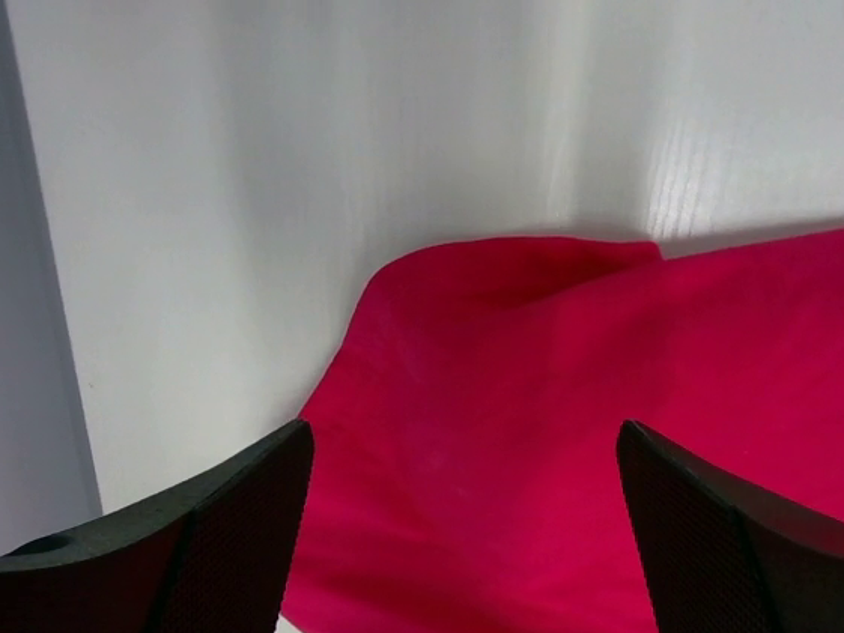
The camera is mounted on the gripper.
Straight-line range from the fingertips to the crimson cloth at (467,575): 108 mm.
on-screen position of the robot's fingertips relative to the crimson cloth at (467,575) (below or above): Above.
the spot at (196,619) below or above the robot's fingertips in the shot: Below.
